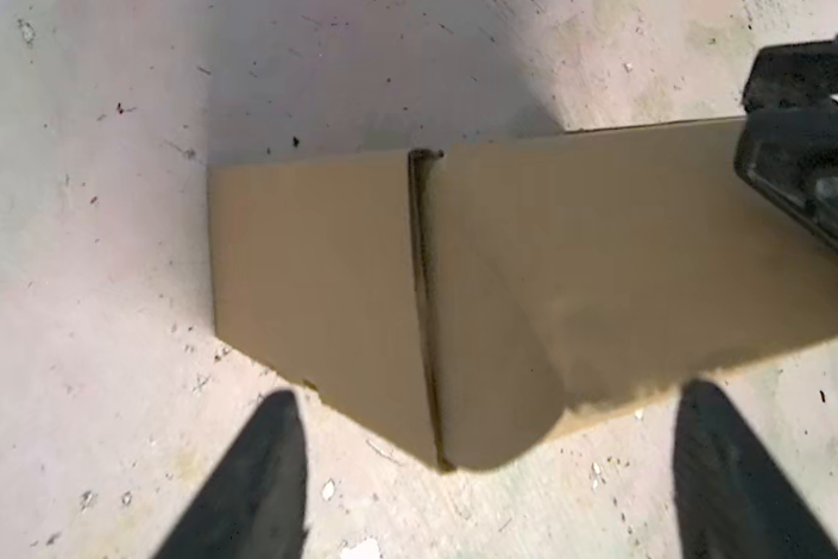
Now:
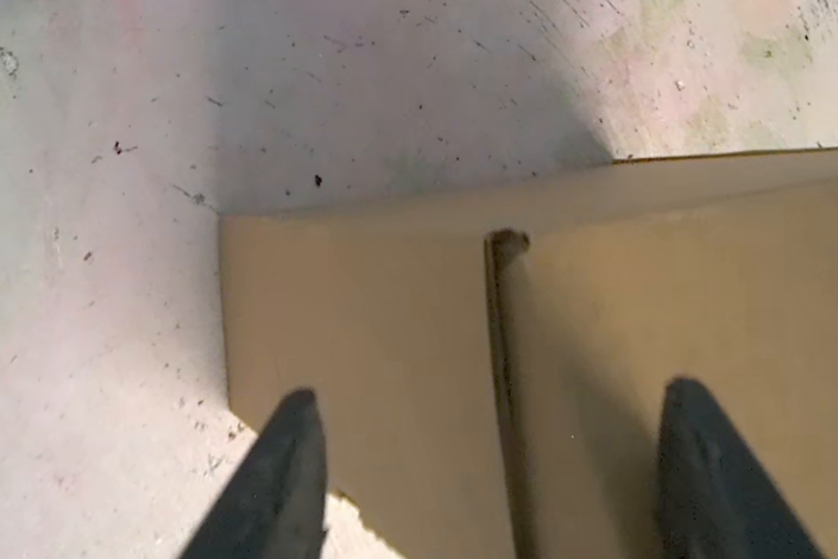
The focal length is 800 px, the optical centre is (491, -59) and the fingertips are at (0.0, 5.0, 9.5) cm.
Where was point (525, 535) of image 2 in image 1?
[437, 394]
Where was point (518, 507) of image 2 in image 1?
[431, 374]
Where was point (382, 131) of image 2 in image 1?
[353, 100]
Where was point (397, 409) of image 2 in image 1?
[343, 308]
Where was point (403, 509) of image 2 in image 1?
[352, 384]
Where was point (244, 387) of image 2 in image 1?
[227, 316]
